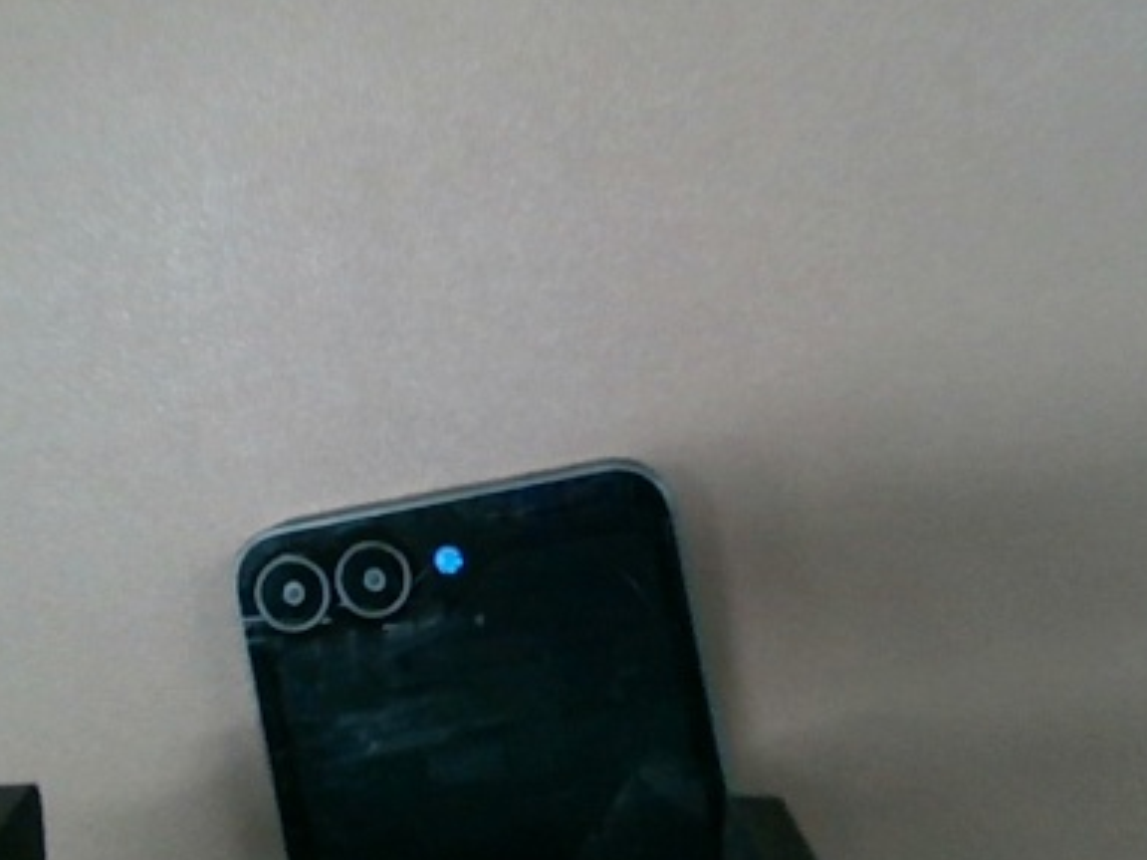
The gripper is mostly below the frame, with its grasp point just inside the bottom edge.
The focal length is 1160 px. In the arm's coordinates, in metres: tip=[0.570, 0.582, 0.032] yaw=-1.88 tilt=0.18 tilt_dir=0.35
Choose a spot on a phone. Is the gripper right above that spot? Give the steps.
Phone: pixel (473, 658)
Where the gripper would land: (421, 770)
Gap right in the image ~ 0.009 m
Gap up in the image ~ 0.019 m
Image right, in the arm's axes = (cos(yaw), sin(yaw)) = (cos(-1.88), sin(-1.88)) = (-0.304, -0.953)
Image up, in the arm's axes = (-sin(yaw), cos(yaw)) = (0.953, -0.304)
Move = gap right * image right + gap up * image up = 0.009 * (-0.304, -0.953) + 0.019 * (0.953, -0.304) = (0.015, -0.014) m
Goal = tip + move = (0.570, 0.582) + (0.015, -0.014) = (0.585, 0.568) m
Distance to move = sqrt(0.015**2 + (-0.014)**2) = 0.021 m
Lined up (within 0.02 m)? 0.021 >= 0.02, so no
